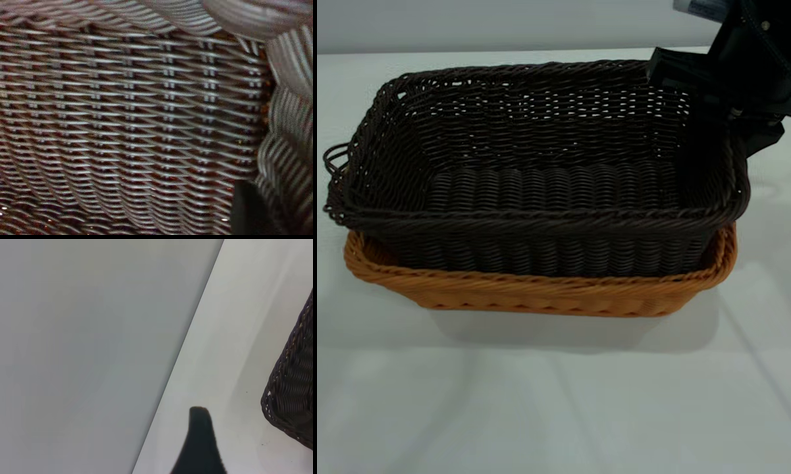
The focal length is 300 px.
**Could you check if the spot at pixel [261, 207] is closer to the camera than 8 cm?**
no

